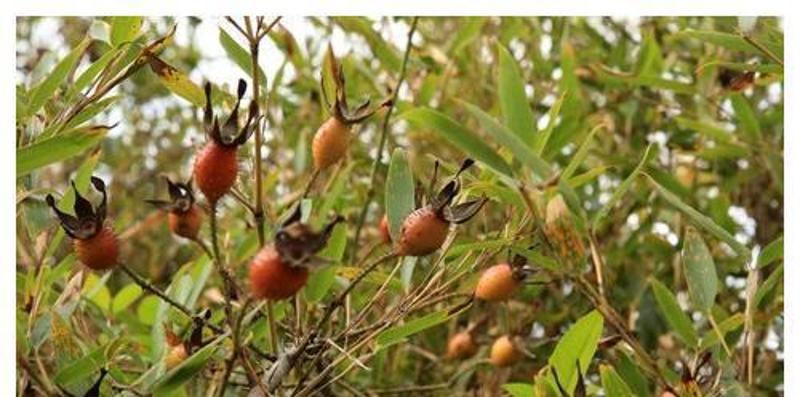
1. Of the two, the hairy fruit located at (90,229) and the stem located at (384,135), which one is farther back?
the stem
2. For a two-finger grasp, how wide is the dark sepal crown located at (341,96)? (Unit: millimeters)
about 22 mm
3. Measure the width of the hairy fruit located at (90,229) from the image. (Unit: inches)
about 0.5 in
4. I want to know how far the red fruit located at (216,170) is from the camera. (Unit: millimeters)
about 533 mm
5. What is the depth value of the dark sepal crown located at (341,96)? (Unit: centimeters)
about 58.0 cm
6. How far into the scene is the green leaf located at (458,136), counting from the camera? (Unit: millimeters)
about 537 mm
